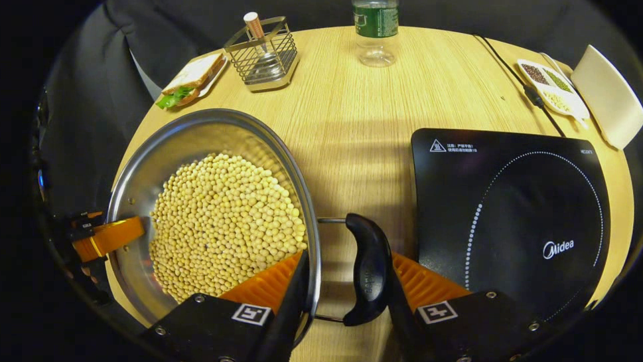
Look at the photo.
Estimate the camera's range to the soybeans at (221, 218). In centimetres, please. about 18.8 cm
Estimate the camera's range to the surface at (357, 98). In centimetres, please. about 24.7 cm
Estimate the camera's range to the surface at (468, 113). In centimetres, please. about 20.1 cm
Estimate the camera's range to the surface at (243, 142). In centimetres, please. about 17.7 cm
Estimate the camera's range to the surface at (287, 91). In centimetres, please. about 27.9 cm
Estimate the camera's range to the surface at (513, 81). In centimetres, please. about 20.5 cm
